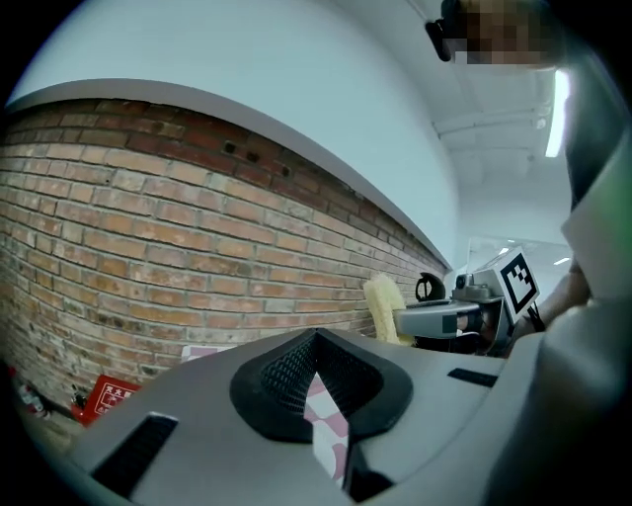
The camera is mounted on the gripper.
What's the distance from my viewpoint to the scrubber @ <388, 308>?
Roughly 5.7 inches
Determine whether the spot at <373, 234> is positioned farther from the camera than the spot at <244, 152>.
Yes
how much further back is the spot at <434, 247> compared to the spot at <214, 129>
Roughly 30.9 inches
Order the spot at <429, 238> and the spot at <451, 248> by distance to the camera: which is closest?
The spot at <429, 238>
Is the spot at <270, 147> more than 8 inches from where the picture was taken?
Yes
